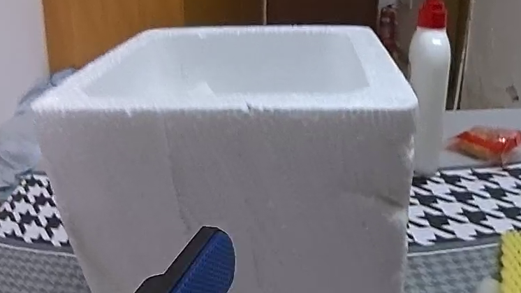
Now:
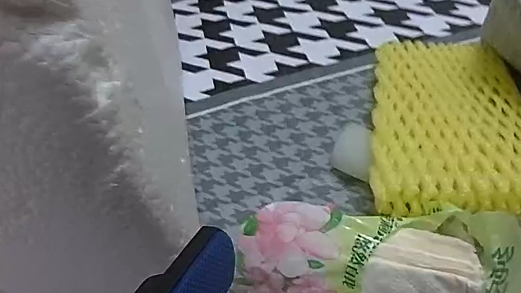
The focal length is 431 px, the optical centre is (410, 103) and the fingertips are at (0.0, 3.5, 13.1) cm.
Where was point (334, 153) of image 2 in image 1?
out of view
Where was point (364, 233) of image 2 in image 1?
out of view
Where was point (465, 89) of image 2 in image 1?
out of view
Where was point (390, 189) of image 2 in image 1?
out of view
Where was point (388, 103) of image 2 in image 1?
[511, 266]
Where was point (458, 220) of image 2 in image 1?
out of view
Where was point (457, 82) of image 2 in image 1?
out of view
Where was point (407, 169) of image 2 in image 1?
out of view
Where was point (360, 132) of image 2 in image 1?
[491, 282]
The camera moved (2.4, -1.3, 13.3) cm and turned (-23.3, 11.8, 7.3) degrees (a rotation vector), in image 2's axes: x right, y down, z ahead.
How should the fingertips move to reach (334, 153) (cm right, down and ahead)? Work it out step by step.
Match in image 1: out of view, so can't triangulate
Depth by eye ≈ 17.3 cm
Right of the camera = (x - centre x) × depth / focal length = (334 - 410) × 17.3 / 431 = -3.1 cm
Down from the camera = (y - centre y) × depth / focal length = (153 - 103) × 17.3 / 431 = 2.0 cm
From the fingertips = (right, down, depth) - fingertips = (-3.1, 2.0, 17.3) - (0.0, 3.5, 13.1) = (-3.1, -1.5, 4.2) cm
Between the fingers? no
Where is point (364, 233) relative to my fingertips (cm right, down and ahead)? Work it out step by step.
Match in image 1: out of view, so can't triangulate
Depth by eye ≈ 11.3 cm
Right of the camera = (x - centre x) × depth / focal length = (364 - 410) × 11.3 / 431 = -1.2 cm
Down from the camera = (y - centre y) × depth / focal length = (233 - 103) × 11.3 / 431 = 3.4 cm
From the fingertips = (right, down, depth) - fingertips = (-1.2, 3.4, 11.3) - (0.0, 3.5, 13.1) = (-1.2, -0.1, -1.8) cm
Between the fingers? yes
